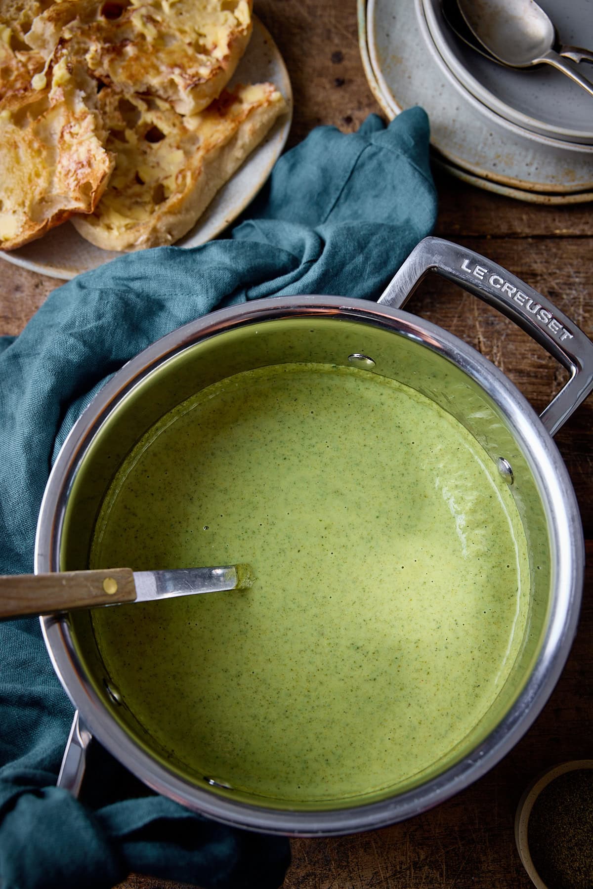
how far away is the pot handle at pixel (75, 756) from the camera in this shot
The camera is 0.457 meters from the pot handle at pixel (75, 756).
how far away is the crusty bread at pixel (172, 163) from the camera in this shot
The camera is 0.581 meters from the crusty bread at pixel (172, 163).
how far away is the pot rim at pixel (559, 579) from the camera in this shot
The camera is 0.469 meters from the pot rim at pixel (559, 579).
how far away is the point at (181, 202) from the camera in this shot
The camera is 0.563 meters from the point at (181, 202).
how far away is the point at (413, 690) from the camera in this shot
The camera is 0.517 meters from the point at (413, 690).
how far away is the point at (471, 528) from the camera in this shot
The camera is 0.539 meters from the point at (471, 528).
